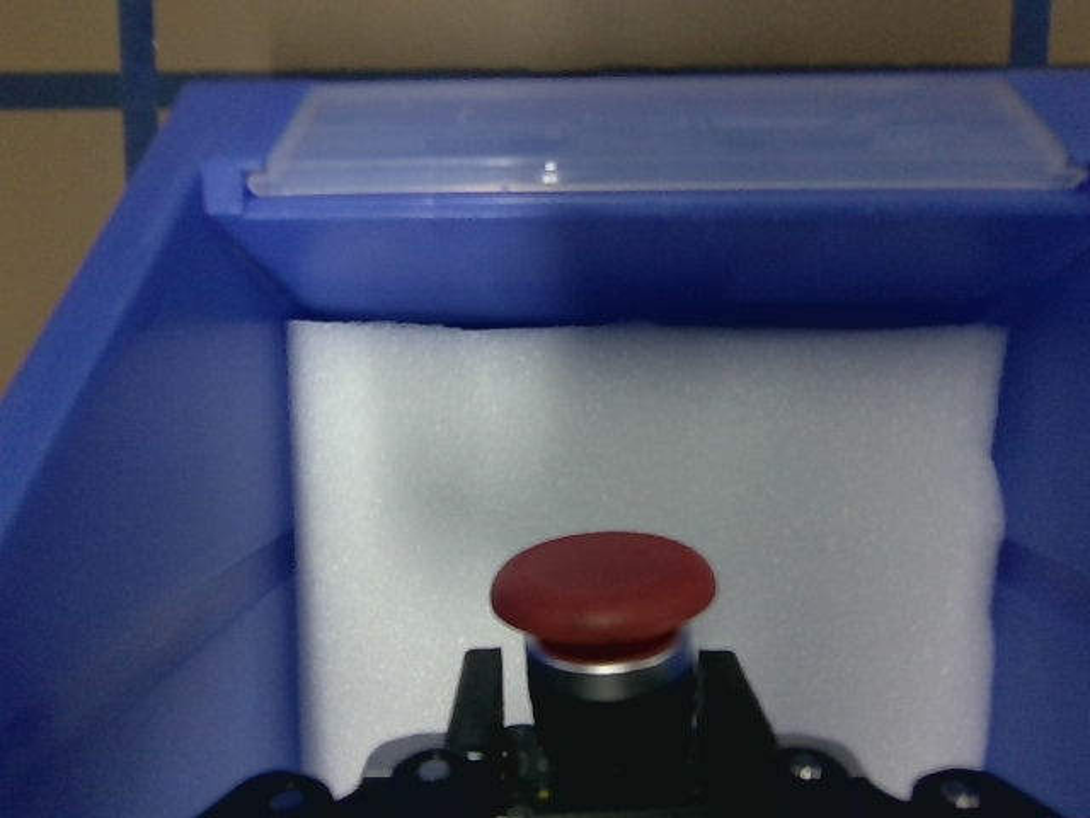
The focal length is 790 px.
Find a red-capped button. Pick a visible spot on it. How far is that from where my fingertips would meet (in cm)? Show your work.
Where the fingertips would meet: pixel (610, 695), depth: about 16.0 cm
Red-capped button: pixel (607, 595), depth: about 13.0 cm
Forward = object depth - fingertip depth = 13.0 - 16.0 = -3.0 cm
Right of the fingertips: about -0.3 cm
Down from the fingertips: about -2.7 cm
Straight-line distance = sqrt(forward^2 + right^2 + down^2) = sqrt((-3.0)^2 + (-0.3)^2 + (-2.7)^2) = 4.0 cm
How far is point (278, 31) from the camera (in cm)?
21.4
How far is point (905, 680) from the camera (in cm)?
19.6
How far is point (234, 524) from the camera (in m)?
0.169
